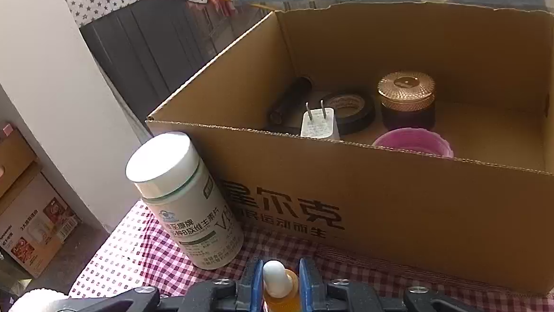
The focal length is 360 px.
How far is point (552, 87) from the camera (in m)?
0.23
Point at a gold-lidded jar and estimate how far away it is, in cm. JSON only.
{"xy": [407, 99], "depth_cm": 28.4}
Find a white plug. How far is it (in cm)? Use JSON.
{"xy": [317, 124], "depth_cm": 28.4}
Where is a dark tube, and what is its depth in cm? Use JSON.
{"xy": [291, 99], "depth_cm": 38.3}
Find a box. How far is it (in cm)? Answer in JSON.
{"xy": [427, 209], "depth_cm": 17.2}
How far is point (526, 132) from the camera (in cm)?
27.0
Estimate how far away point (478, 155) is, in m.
0.27
